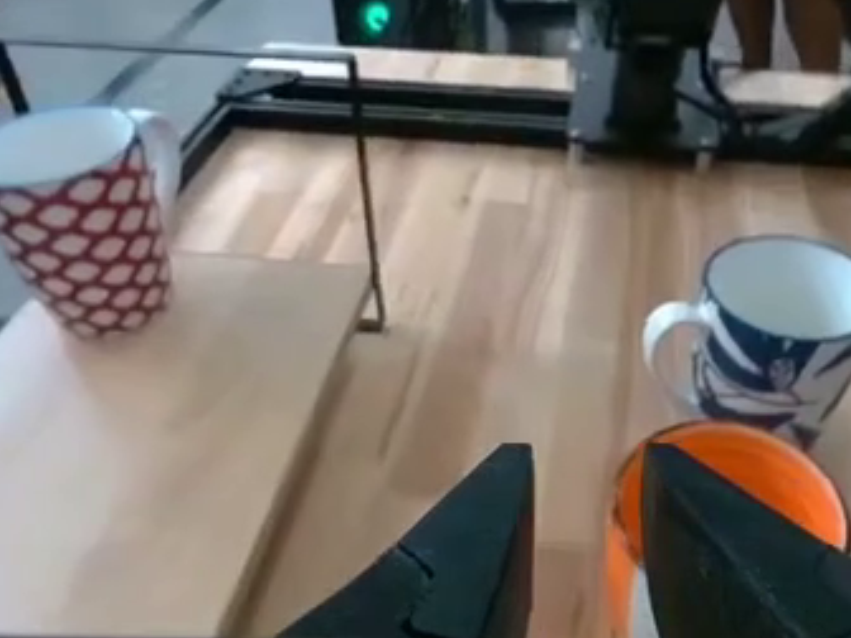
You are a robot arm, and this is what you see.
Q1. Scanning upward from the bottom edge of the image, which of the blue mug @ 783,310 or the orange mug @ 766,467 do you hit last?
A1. The blue mug

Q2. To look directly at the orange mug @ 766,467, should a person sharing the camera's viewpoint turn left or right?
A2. Right

